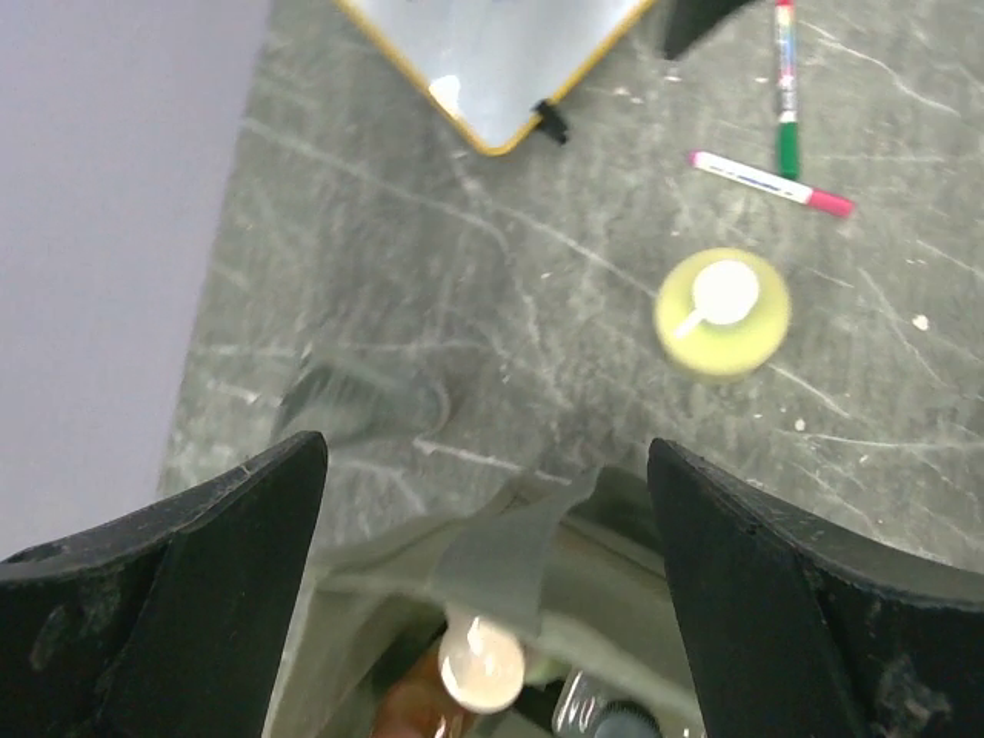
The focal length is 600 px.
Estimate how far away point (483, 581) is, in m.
0.207
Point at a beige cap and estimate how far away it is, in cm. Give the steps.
Location: (480, 663)
Edge pixels: (438, 665), (525, 665)
Size in pixels = 525 - 438 = 87 px
Physical size ≈ 4.7 cm
Distance = focal length · physical size / size in pixels = 600 · 4.7 / 87 = 32.4 cm
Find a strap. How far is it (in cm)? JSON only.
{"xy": [515, 545], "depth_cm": 22.0}
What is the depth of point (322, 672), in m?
0.245
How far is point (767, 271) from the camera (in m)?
0.344
